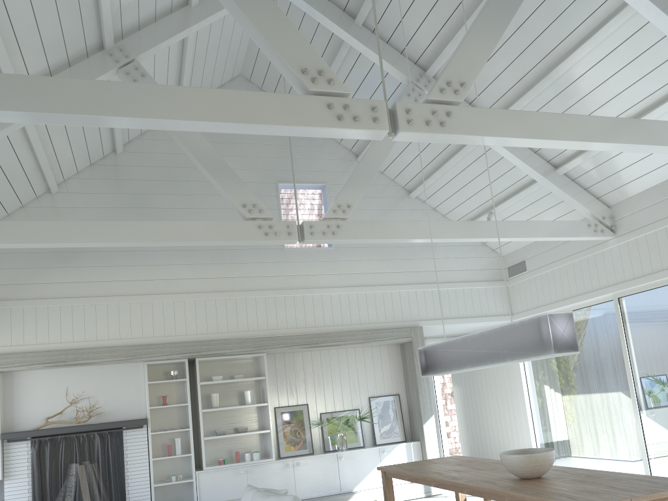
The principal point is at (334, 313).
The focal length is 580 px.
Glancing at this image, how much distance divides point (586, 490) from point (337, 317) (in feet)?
16.7

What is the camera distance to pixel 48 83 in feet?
9.94

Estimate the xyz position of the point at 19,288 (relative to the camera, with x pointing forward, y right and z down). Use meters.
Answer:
(7.03, -3.85, -0.31)

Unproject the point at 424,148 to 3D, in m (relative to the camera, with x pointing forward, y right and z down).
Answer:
(7.89, 1.24, -2.27)

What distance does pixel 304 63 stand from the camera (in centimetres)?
352

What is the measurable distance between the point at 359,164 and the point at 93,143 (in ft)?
11.2

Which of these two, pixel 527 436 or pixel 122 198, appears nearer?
pixel 122 198

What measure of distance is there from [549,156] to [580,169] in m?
0.39

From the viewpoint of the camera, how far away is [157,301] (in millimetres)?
7486

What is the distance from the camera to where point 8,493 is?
6657mm

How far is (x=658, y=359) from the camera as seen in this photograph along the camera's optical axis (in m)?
6.62

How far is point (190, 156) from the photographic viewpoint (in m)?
5.69

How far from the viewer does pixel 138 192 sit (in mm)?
7676

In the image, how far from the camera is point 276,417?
8.03m

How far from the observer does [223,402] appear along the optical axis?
26.3ft

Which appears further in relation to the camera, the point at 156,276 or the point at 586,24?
the point at 156,276

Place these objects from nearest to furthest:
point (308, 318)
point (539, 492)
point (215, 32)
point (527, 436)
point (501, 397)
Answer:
point (539, 492)
point (215, 32)
point (308, 318)
point (527, 436)
point (501, 397)

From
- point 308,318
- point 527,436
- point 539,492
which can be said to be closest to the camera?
point 539,492

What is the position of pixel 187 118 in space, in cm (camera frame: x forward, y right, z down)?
(323, -82, -110)

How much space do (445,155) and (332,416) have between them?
3.97 m

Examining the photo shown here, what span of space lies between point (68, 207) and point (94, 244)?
258 centimetres

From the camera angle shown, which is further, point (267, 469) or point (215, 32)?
point (267, 469)

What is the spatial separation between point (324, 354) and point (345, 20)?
4.37 meters
